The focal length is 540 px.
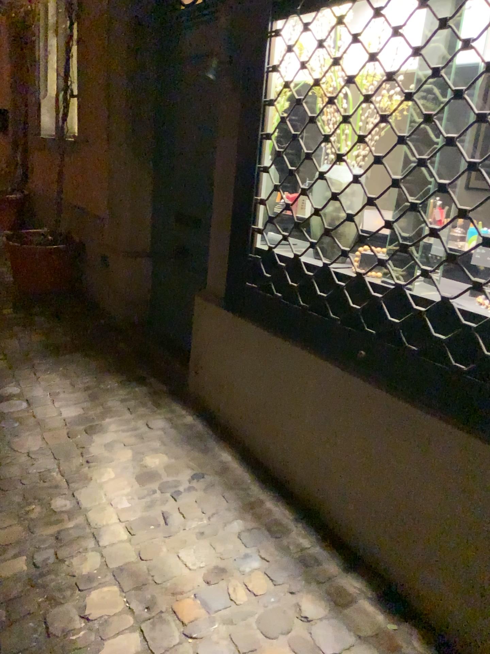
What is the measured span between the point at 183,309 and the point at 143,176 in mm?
908

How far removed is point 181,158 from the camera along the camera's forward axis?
310 centimetres

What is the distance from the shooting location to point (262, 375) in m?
2.27

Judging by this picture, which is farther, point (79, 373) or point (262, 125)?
point (79, 373)

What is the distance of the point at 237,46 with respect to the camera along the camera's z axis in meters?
2.16

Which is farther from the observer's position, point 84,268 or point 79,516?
point 84,268

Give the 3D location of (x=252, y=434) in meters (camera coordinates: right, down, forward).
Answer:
(0.04, 0.50, 2.35)

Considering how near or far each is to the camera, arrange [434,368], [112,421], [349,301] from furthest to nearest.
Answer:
[112,421]
[349,301]
[434,368]

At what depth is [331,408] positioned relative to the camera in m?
1.93

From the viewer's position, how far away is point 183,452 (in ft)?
7.55

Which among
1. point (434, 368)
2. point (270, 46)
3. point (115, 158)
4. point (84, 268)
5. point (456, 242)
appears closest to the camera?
point (456, 242)

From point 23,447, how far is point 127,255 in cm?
167

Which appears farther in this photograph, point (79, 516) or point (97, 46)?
point (97, 46)

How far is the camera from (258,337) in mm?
2287

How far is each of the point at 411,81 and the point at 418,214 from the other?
39cm

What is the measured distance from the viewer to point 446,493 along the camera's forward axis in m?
1.55

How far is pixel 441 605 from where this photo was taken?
158 cm

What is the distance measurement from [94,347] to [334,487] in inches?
70.3

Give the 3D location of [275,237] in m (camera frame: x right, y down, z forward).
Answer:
(0.13, -0.34, 2.22)

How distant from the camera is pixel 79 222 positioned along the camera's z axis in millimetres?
3994

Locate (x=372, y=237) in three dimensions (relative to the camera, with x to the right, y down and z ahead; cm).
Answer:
(41, -26, 175)

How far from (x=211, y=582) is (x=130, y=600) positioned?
25cm

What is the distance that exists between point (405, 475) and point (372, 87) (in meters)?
1.25
